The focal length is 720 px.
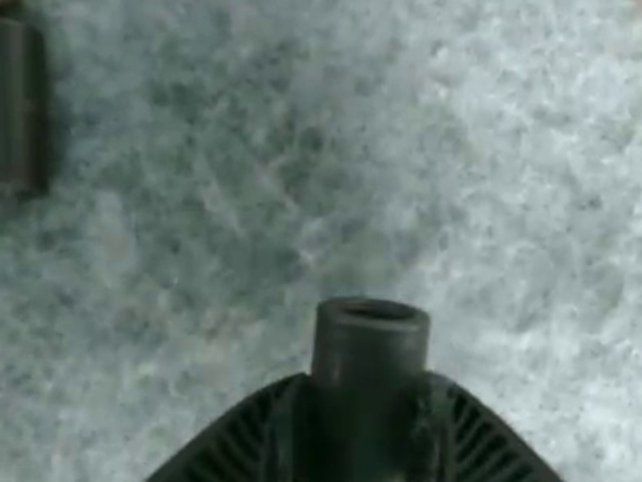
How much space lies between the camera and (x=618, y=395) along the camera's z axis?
158 mm

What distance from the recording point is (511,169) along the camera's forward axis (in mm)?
164

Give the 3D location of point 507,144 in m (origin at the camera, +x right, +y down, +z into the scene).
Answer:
(0.043, -0.023, 0.165)

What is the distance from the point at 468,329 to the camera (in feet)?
0.523

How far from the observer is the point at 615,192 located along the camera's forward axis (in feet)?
0.538

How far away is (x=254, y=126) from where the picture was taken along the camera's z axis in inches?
6.53

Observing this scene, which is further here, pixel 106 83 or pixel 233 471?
pixel 106 83

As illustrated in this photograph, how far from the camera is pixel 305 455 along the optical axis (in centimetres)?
11.6

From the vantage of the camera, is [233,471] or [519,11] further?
[519,11]

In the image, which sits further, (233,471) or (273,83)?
(273,83)

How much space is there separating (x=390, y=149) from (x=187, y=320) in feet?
0.193

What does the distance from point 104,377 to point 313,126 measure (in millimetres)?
71

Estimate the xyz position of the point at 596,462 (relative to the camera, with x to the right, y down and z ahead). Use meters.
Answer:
(0.062, 0.050, 0.157)

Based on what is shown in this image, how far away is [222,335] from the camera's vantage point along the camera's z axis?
0.159 metres

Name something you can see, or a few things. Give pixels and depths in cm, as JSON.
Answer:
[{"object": "black sleeve", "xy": [368, 340], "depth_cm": 11.1}]

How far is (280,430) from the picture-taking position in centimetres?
11.0

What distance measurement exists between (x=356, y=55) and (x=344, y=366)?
3.29 inches

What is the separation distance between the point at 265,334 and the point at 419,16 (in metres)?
0.081
